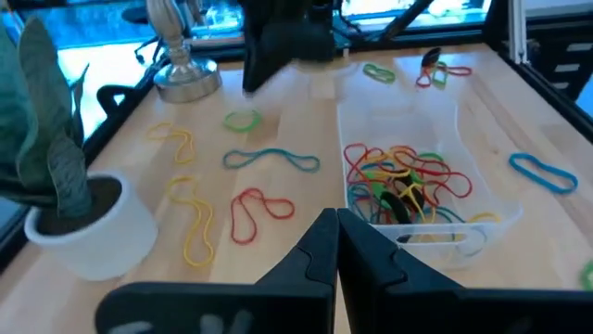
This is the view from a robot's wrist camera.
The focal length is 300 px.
If I'm looking through this camera, how far away is the spot at (x=43, y=192)? [centimetres]
The depth of the spot at (x=43, y=192) is 24.9 cm.
If I'm looking through this camera, how far away is the spot at (x=451, y=289)? [centimetres]
The depth of the spot at (x=451, y=289) is 3.6 cm.
If I'm looking through this camera, how far away is the spot at (x=358, y=173)? [centimetres]
The depth of the spot at (x=358, y=173) is 37.7 cm.
If I'm looking through this camera, how far away is the spot at (x=88, y=224)? [centimetres]
The depth of the spot at (x=88, y=224) is 27.9 cm.
